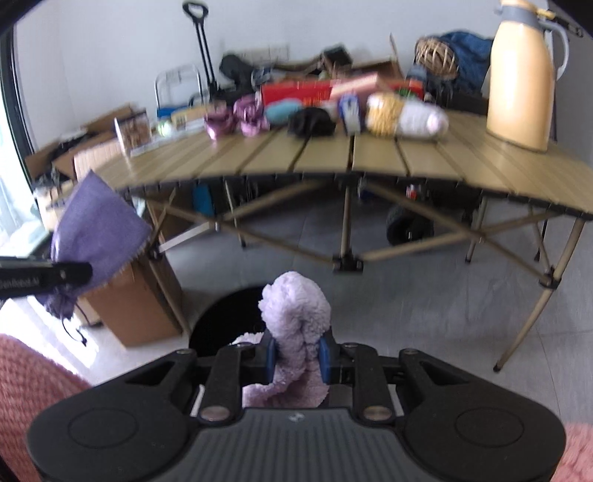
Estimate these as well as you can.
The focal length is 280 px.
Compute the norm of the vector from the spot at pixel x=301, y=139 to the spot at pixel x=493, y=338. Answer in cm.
70.6 cm.
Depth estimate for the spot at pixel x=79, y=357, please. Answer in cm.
68.2 cm.
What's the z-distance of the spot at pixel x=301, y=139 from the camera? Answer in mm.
362 mm.
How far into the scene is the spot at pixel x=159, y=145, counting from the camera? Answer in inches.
20.2 in.
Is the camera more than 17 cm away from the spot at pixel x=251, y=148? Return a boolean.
True
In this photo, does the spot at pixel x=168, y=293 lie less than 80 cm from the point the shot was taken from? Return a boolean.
True
